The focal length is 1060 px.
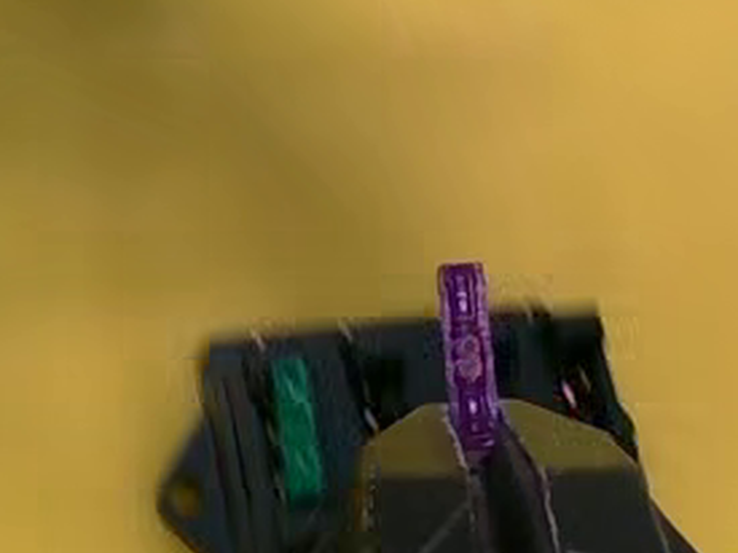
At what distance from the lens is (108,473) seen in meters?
0.172

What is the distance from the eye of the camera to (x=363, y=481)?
0.252 ft

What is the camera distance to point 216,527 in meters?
0.166

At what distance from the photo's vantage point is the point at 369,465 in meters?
0.079

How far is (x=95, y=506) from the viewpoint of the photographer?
0.170 m

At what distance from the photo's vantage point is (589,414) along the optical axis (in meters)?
0.173

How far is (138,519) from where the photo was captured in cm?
17.1

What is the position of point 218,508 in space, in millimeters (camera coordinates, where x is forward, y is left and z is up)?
(167, 23, -37)

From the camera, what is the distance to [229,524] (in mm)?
162

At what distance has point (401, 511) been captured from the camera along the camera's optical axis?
72 mm

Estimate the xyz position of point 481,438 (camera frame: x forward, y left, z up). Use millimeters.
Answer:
(92, -10, -14)

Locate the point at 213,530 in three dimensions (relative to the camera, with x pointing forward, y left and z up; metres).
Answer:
(0.166, 0.024, -0.040)
